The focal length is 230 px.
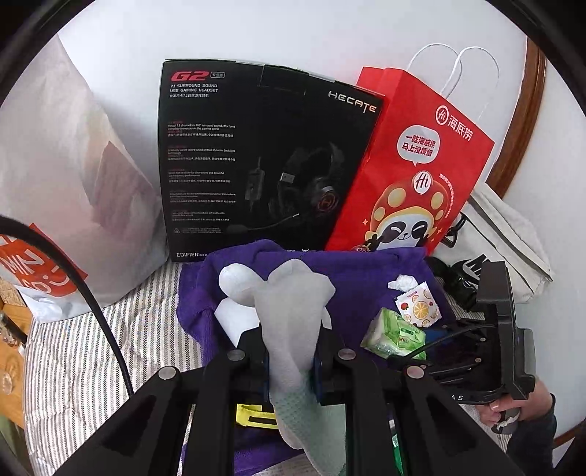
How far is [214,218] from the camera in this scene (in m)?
0.233

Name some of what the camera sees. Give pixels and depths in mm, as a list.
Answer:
- purple towel [366,289]: 300 mm

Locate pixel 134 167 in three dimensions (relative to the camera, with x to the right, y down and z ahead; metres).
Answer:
(-0.157, -0.088, 0.176)

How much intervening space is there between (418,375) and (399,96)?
0.239m

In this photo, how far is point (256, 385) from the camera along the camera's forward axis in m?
0.069

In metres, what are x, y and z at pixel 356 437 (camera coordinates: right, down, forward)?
(0.018, 0.048, 0.042)

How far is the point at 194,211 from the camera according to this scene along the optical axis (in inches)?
8.68

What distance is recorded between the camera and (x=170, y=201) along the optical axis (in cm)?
20.3

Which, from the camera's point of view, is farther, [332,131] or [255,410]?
[332,131]

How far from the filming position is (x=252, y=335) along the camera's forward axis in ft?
0.310

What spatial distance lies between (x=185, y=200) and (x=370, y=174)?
206mm

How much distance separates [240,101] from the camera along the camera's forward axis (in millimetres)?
153

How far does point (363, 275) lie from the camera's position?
0.312 metres

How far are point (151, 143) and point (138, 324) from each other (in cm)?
22.0

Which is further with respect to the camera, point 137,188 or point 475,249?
point 475,249

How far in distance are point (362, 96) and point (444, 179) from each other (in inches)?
7.15

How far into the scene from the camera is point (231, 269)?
0.130 metres

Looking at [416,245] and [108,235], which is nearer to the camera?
[108,235]
